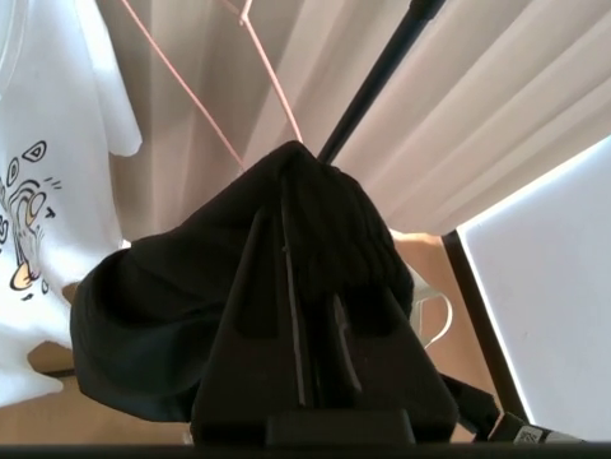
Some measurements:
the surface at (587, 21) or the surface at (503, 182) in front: the surface at (587, 21)
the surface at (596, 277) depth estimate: 4.1 feet
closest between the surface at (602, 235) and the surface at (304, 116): the surface at (304, 116)
